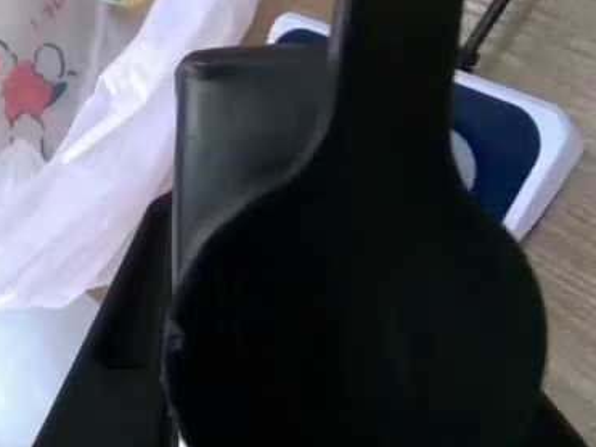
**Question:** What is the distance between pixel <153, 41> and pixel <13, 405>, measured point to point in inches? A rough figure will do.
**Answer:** about 63 inches

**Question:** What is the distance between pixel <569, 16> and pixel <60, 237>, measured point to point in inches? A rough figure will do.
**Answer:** about 8 inches

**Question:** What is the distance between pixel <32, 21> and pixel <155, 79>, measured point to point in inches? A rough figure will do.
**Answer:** about 6 inches

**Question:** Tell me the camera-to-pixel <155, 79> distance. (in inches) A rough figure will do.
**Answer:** about 8 inches

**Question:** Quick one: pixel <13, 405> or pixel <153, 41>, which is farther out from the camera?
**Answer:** pixel <13, 405>

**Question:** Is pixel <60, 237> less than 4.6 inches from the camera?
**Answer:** nope

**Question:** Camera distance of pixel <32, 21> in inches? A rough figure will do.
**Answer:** about 11 inches

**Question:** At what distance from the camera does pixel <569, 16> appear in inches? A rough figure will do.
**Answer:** about 7 inches

